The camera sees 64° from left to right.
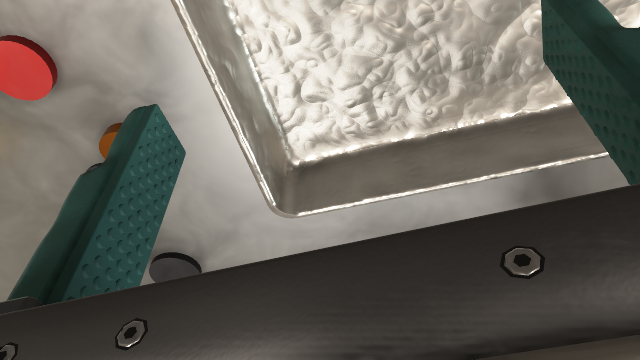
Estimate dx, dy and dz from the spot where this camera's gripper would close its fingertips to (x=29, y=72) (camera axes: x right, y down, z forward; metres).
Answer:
(-0.234, -0.056, 0.251)

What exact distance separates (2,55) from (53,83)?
39 mm

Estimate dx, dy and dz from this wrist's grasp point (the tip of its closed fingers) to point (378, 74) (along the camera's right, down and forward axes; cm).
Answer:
(3.9, -5.5, 25.5)

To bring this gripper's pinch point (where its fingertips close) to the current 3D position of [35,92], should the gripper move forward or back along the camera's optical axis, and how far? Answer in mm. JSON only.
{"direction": "forward", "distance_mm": 263}

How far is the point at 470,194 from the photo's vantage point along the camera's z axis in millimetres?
493

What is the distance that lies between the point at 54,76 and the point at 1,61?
0.04m

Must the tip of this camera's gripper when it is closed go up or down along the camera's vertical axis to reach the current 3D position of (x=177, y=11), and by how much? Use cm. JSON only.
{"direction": "up", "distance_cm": 7.6}

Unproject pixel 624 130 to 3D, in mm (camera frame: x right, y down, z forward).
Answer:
(58, -9, 98)

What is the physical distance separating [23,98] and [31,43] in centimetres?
4.9

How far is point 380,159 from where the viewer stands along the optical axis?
440 mm

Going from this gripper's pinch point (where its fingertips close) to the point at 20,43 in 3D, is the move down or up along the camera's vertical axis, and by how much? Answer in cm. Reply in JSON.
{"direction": "up", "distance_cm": 7.4}

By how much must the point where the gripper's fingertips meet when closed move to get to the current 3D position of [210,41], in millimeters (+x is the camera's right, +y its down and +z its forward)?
(-80, -64, 192)

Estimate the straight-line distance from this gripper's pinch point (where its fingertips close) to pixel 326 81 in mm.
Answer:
264

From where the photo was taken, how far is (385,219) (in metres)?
0.52

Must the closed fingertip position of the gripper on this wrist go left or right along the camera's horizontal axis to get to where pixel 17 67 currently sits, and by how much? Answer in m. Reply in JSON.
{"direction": "left", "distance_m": 0.242}

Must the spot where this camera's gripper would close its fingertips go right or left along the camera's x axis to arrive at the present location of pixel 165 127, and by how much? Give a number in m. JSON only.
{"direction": "left", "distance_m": 0.054}

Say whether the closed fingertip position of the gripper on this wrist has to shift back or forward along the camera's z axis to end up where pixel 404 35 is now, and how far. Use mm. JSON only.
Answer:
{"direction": "forward", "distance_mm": 233}

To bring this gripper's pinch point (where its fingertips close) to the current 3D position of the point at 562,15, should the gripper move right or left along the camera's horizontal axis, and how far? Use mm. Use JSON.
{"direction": "right", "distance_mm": 50}

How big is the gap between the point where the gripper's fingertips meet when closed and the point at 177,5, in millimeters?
206

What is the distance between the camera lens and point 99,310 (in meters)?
0.07
